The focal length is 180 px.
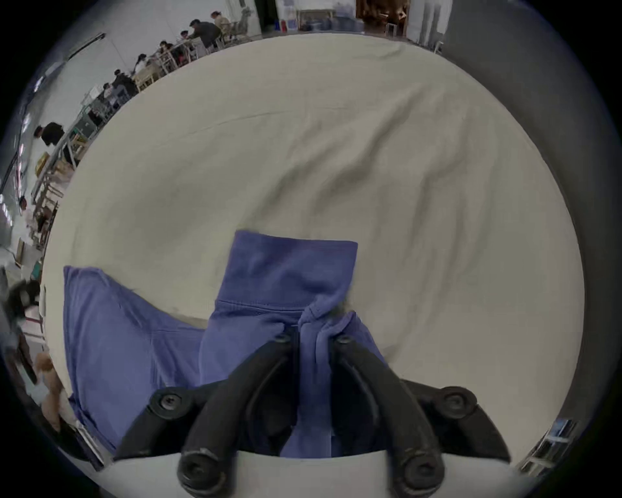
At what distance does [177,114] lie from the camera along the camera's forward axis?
257 millimetres

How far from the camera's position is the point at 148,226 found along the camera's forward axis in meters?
0.308
